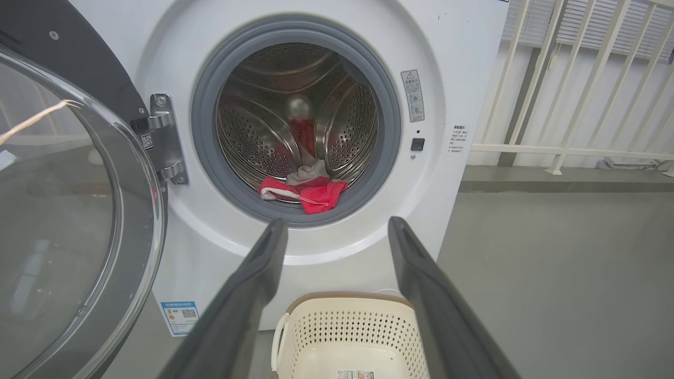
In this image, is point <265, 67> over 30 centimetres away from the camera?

yes

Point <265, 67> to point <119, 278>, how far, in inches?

about 23.5 inches

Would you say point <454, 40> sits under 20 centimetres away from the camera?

no

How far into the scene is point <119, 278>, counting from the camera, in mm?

about 282 millimetres

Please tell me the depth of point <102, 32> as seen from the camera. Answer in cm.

about 29.8 centimetres

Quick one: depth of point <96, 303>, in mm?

about 270 millimetres

